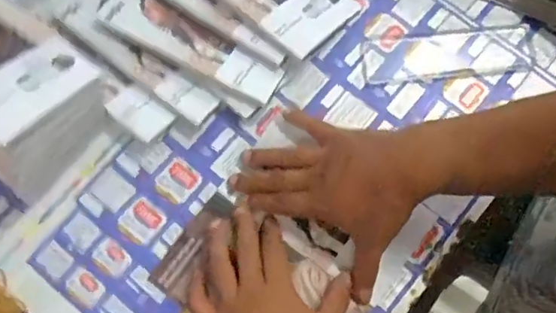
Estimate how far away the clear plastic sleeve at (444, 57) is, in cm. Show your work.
Edges: (361, 70), (530, 59)
Physical size ~ 16.5 cm
Size in pixels = sqrt((530 - 361)**2 + (70 - 59)**2) = 169 px
Focal length ~ 530 px
Distance from the camera = focal length * physical size / size in pixels = 530 * 16.5 / 169 = 51.7 cm
